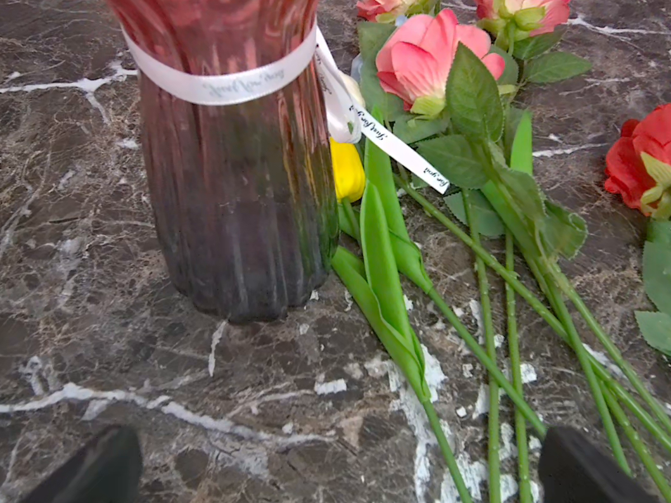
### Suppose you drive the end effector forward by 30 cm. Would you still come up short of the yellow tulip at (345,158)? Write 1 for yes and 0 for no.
0

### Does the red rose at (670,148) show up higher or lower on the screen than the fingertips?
higher

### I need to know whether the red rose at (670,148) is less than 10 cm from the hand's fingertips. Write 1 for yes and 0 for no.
0

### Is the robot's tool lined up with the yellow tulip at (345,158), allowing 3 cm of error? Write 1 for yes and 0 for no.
1

